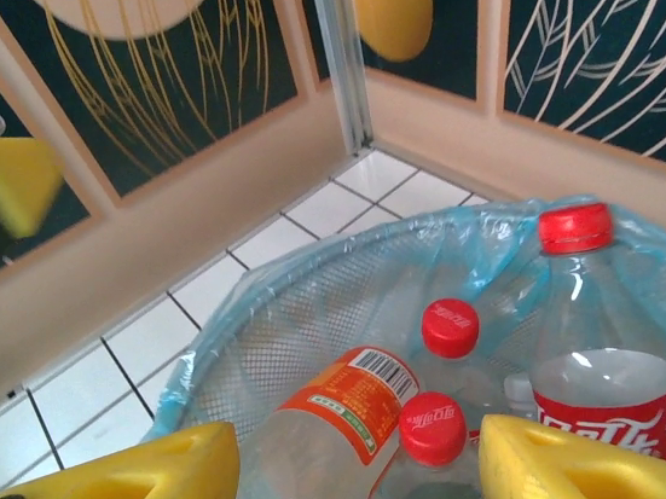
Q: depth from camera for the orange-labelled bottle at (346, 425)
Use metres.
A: 0.202 m from the camera.
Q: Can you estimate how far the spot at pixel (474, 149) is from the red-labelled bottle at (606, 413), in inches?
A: That's roughly 21.4 in.
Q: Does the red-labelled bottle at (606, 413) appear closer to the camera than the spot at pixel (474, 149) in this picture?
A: Yes
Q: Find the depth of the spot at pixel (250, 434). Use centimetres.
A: Roughly 20.7 cm.
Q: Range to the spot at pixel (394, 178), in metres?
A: It's about 0.736 m away.
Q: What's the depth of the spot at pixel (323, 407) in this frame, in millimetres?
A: 207 mm or so.
